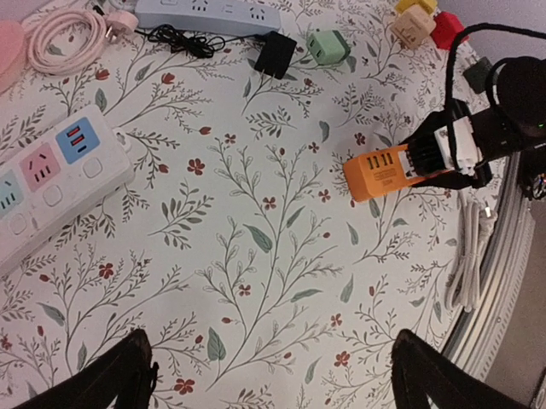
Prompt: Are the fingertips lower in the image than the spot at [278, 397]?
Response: no

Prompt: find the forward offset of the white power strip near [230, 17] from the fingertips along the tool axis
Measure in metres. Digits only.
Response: 0.286

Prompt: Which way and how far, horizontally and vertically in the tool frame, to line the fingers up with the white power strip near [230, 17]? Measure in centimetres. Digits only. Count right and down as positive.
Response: [-4.8, -15.7]

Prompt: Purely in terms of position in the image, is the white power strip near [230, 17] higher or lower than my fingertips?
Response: higher

